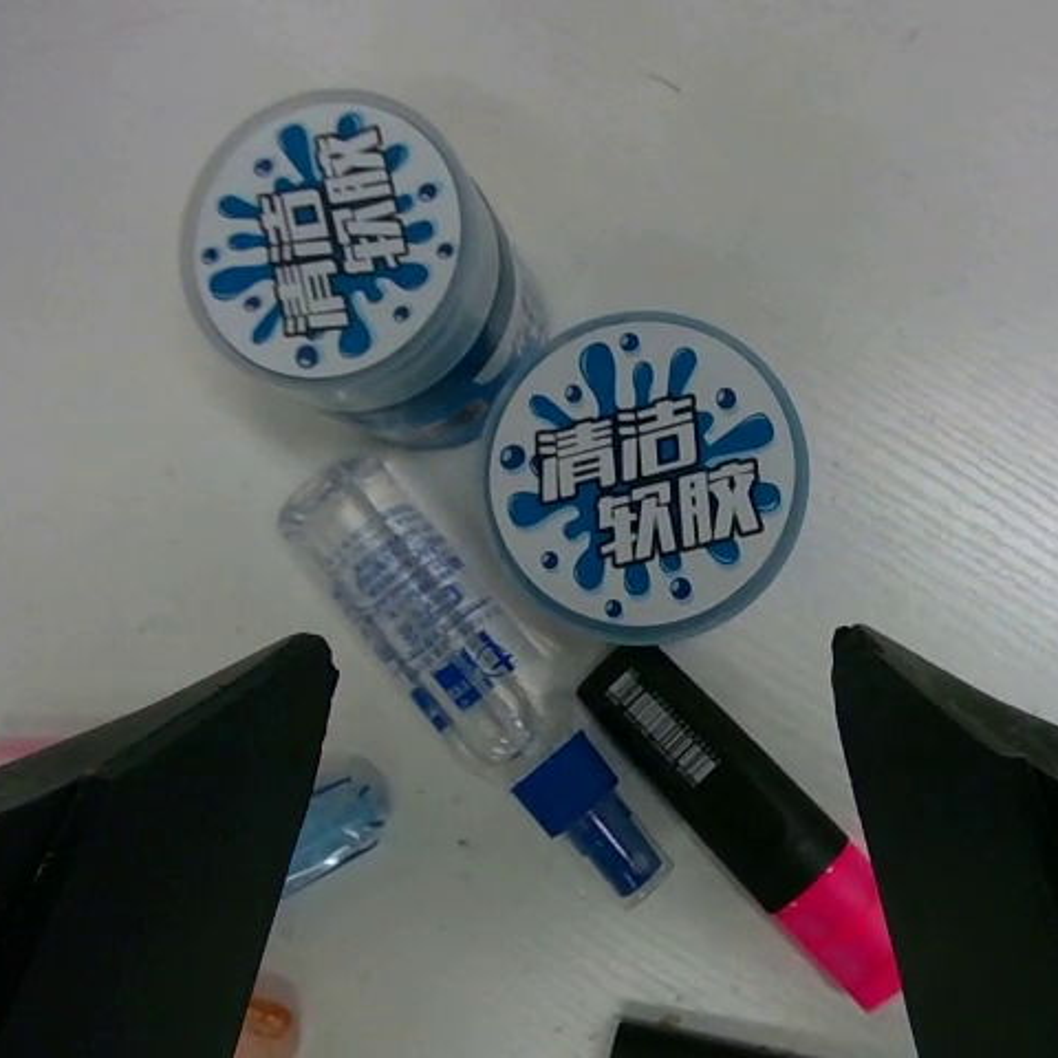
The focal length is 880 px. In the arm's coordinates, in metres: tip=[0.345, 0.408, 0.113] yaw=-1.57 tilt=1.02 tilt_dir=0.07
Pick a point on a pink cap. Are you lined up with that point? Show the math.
Pink cap: at (834, 920)
Going straight down, the gripper lands at: (592, 648)
Gap right in the image ≈ 0.049 m
Gap up in the image ≈ -0.063 m
Image right, in the arm's axes = (cos(yaw), sin(yaw)) = (cos(-1.57), sin(-1.57)) = (0.001, -1.000)
Image up, in the arm's axes = (-sin(yaw), cos(yaw)) = (1.000, 0.001)
Move = gap right * image right + gap up * image up = 0.049 * (0.001, -1.000) + (-0.063) * (1.000, 0.001) = (-0.063, -0.049) m
New position = tip + move = (0.345, 0.408) + (-0.063, -0.049) = (0.282, 0.359) m
Distance to move = sqrt((-0.063)^2 + (-0.049)^2) = 0.080 m
Lined up (within 0.02 m)? 0.080 >= 0.02, so no
